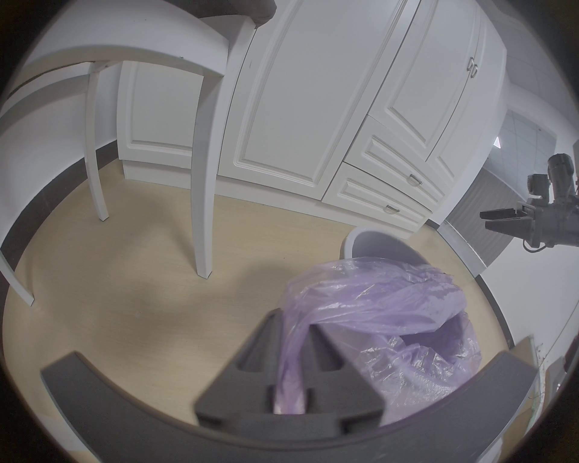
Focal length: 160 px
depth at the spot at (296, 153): 48.2 centimeters
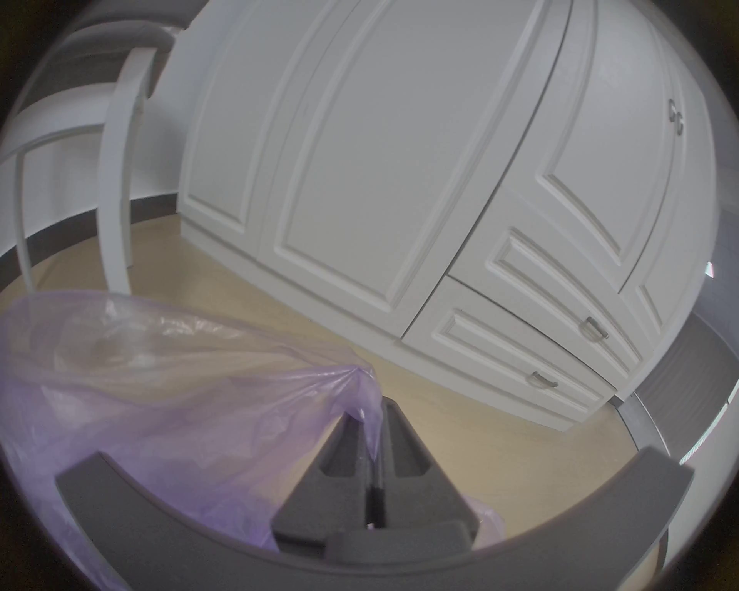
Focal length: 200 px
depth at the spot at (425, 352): 44.5 centimeters
